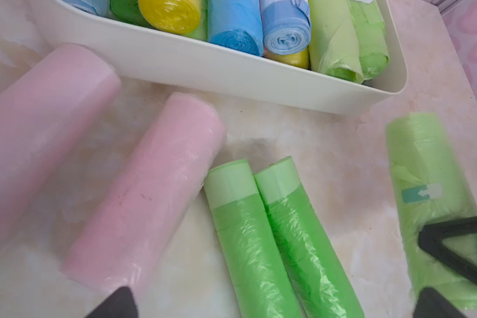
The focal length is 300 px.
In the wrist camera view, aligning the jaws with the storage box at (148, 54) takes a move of 9.0 cm left and 3.8 cm up.
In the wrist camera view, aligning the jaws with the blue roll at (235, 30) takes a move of 3.0 cm left and 5.1 cm up.
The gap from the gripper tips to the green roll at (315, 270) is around 15.8 cm.
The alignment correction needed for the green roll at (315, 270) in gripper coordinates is 3.3 cm right and 11.3 cm down.
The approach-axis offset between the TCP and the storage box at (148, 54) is 15.2 cm.
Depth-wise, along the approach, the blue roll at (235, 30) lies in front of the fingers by 17.3 cm.
